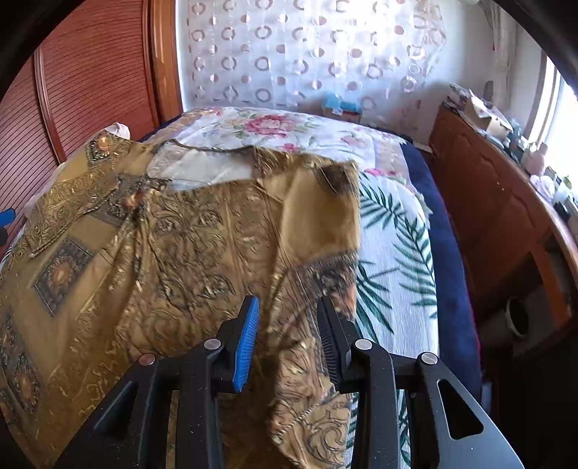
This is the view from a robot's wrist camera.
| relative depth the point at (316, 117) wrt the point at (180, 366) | 112 centimetres. |
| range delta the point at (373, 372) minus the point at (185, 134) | -89 centimetres. |
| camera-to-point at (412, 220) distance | 23 centimetres. |
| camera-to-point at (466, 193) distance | 106 centimetres. |
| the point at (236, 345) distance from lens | 7 centimetres. |
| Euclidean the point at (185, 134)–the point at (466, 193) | 168 centimetres. |
